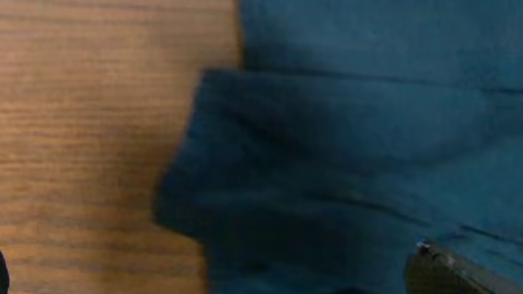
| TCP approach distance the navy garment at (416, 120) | 5.7 inches. |
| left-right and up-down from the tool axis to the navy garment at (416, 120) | Right: 4.7 inches, down: 1.4 inches. |
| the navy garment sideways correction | Right: 4.7 inches. |
